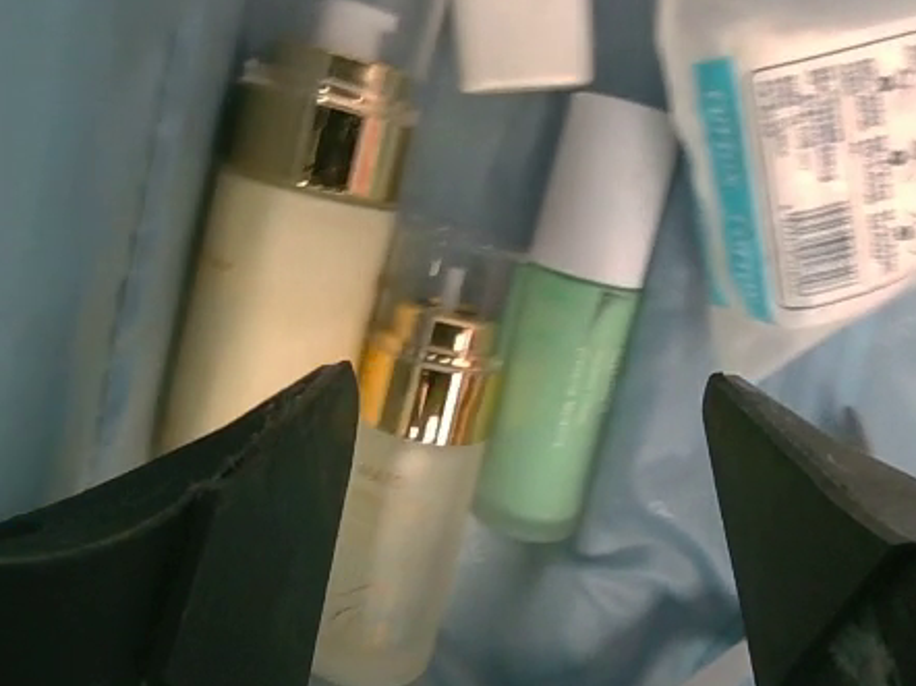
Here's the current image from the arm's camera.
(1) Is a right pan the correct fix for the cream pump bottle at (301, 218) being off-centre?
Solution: no
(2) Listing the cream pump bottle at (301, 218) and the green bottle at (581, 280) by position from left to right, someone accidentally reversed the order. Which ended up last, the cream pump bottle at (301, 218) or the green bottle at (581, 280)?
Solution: the cream pump bottle
